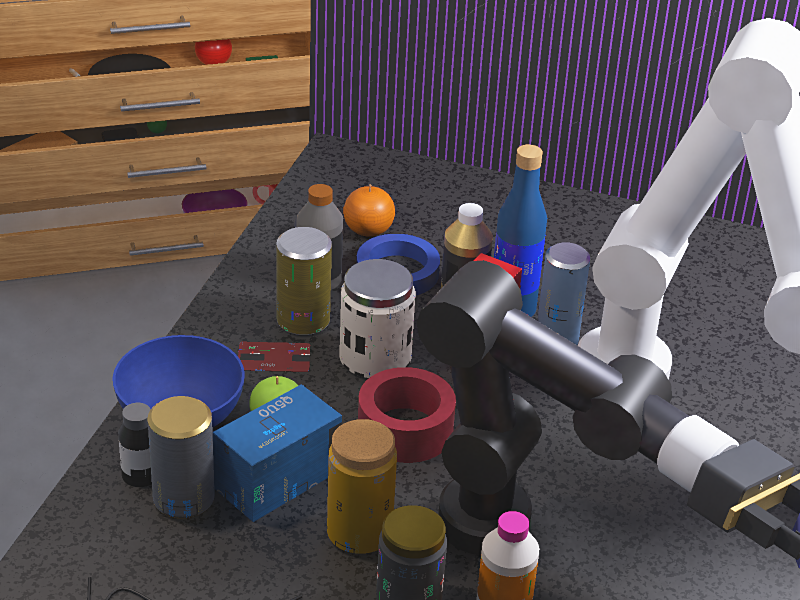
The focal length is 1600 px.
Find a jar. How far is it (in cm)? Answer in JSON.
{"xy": [360, 484], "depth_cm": 161.1}
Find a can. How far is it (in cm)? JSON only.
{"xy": [564, 289], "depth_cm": 189.8}
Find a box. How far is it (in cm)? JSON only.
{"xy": [274, 452], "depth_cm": 167.6}
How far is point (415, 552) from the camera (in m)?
1.54
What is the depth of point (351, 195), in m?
2.12
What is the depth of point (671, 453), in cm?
155.7
